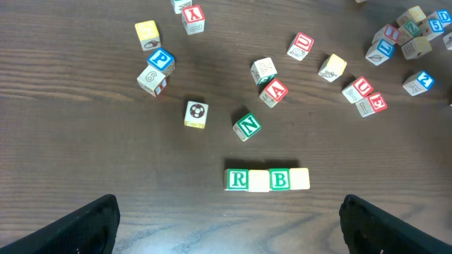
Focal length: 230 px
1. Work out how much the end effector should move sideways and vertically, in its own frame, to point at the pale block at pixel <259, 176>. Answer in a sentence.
To center the pale block at pixel <259, 176> on the tool axis, the gripper moves 4.6 centimeters to the right and 13.1 centimeters down.
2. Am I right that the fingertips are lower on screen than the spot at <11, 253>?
No.
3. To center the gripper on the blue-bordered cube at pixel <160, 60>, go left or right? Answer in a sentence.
For alignment with the blue-bordered cube at pixel <160, 60>, the direction of travel is left.
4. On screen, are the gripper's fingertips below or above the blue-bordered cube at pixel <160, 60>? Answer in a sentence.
In the photo, the gripper's fingertips are below the blue-bordered cube at pixel <160, 60>.
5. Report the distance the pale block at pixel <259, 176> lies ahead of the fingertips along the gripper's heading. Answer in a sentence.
The forward distance from the fingertips along the gripper's axis to the pale block at pixel <259, 176> is 18.9 centimeters.
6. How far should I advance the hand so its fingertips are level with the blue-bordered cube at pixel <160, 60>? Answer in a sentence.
Moving straight along its axis, the tool tip reaches the level of the blue-bordered cube at pixel <160, 60> after 27.7 centimeters.
